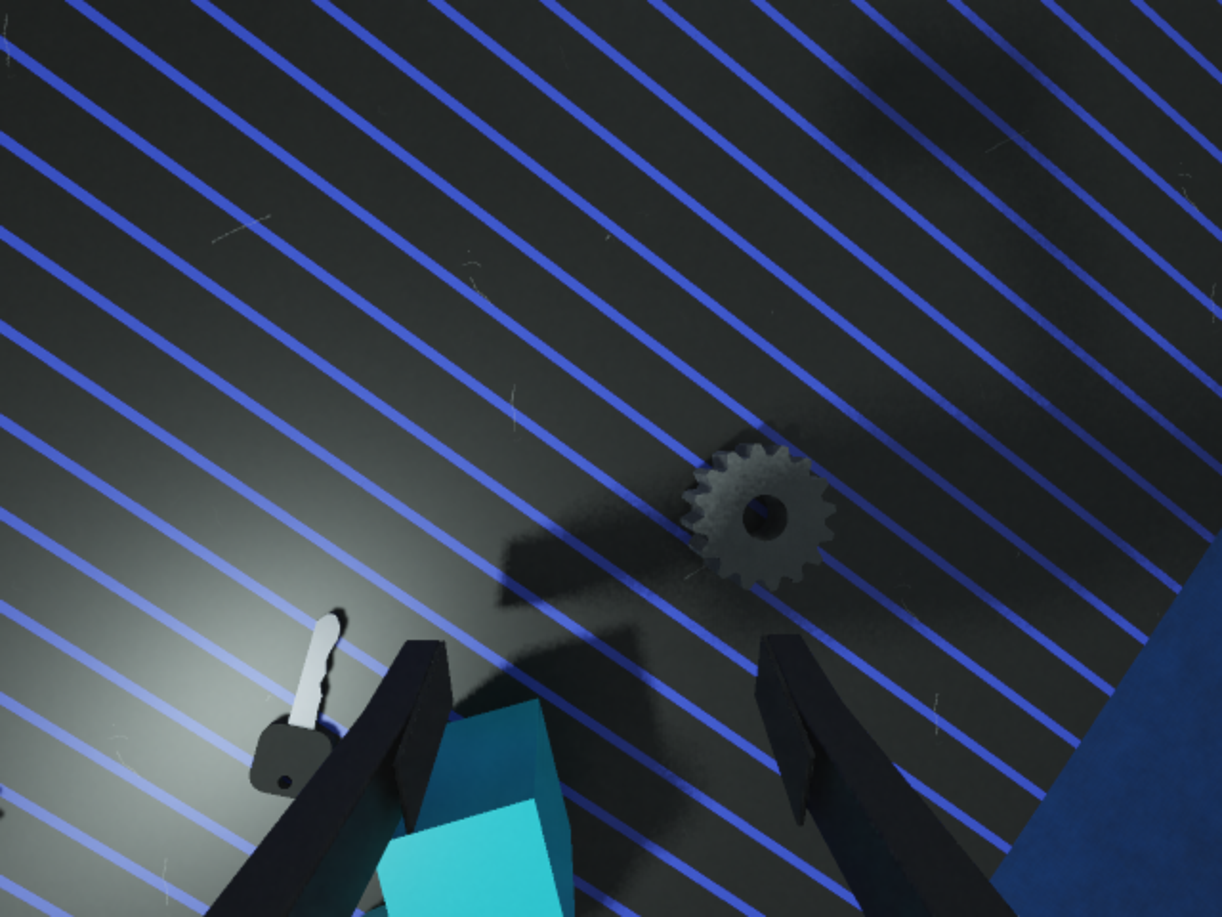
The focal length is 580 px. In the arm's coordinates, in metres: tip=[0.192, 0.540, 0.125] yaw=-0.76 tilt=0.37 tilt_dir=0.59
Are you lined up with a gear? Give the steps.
Gear: at (781, 526)
Spot straight below the gripper: (592, 621)
Gap right in the image ≈ 0.054 m
Gap up in the image ≈ 0.029 m
Image right, in the arm's axes = (cos(yaw), sin(yaw)) = (cos(-0.76), sin(-0.76)) = (0.725, -0.689)
Image up, in the arm's axes = (-sin(yaw), cos(yaw)) = (0.689, 0.725)
Move = gap right × image right + gap up × image up = 0.054 × (0.725, -0.689) + 0.029 × (0.689, 0.725) = (0.059, -0.016) m
Target = tip + move = (0.192, 0.540) + (0.059, -0.016) = (0.251, 0.524) m
Distance to move = √(0.059² + (-0.016)²) = 0.061 m
Lined up (within 0.02 m)? 0.061 ≥ 0.02, so no
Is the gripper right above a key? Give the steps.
Key: at (298, 732)
Spot straight below the gripper: (592, 621)
Gap right in the image ≈ -0.084 m
Gap up in the image ≈ -0.028 m
Image right, in the arm's axes = (cos(yaw), sin(yaw)) = (cos(-0.76), sin(-0.76)) = (0.725, -0.689)
Image up, in the arm's axes = (-sin(yaw), cos(yaw)) = (0.689, 0.725)
Move = gap right × image right + gap up × image up = -0.084 × (0.725, -0.689) + (-0.028) × (0.689, 0.725) = (-0.080, 0.038) m
Target = tip + move = (0.192, 0.540) + (-0.080, 0.038) = (0.112, 0.578) m
Distance to move = √((-0.080)² + 0.038²) = 0.089 m
Lined up (within 0.02 m)? 0.089 ≥ 0.02, so no
